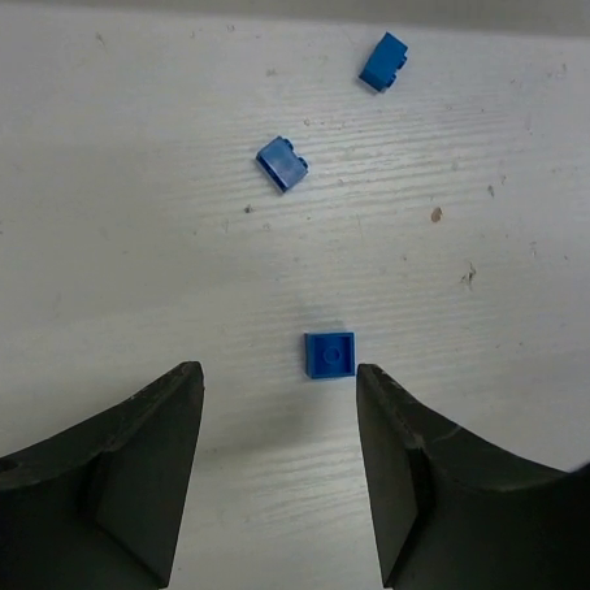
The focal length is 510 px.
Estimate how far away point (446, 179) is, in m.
0.191
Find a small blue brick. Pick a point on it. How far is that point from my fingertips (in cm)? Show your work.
Where the fingertips would meet: at (285, 374), depth ≈ 14.9 cm
Small blue brick: at (278, 159), depth ≈ 17.3 cm
Ahead = object depth − fingertip depth = 17.3 − 14.9 = 2.4 cm
Right of the fingertips ≈ -0.3 cm
Down from the fingertips ≈ -7.1 cm
Straight-line distance = √(ahead² + right² + down²) = √(2.4² + (-0.3)² + (-7.1)²) = 7.5 cm
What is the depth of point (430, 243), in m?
0.191
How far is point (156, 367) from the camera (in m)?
0.175
